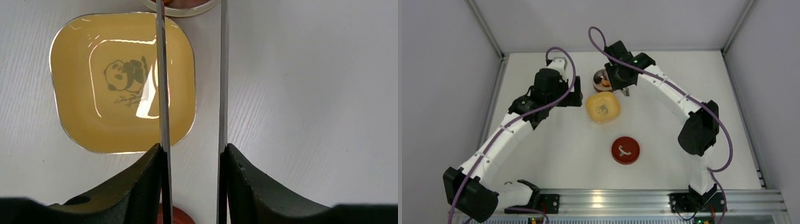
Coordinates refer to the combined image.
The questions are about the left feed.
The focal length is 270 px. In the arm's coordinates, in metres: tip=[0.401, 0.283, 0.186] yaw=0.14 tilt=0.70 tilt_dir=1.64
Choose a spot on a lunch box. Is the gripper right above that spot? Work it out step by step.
Lunch box: pixel (186, 10)
Spot straight below the gripper: (186, 106)
Error right in the picture ≈ -0.001 m
Error up in the picture ≈ 0.093 m
Picture right, in the arm's axes = (cos(yaw), sin(yaw)) = (cos(0.14), sin(0.14)) = (0.990, 0.140)
Picture up, in the arm's axes = (-sin(yaw), cos(yaw)) = (-0.140, 0.990)
Move = error right × picture right + error up × picture up = -0.001 × (0.990, 0.140) + 0.093 × (-0.140, 0.990) = (-0.014, 0.092) m
Goal = tip + move = (0.401, 0.283) + (-0.014, 0.092) = (0.387, 0.375) m
Distance to move = √((-0.014)² + 0.092²) = 0.093 m
Lined up (within 0.02 m)? 0.093 ≥ 0.02, so no
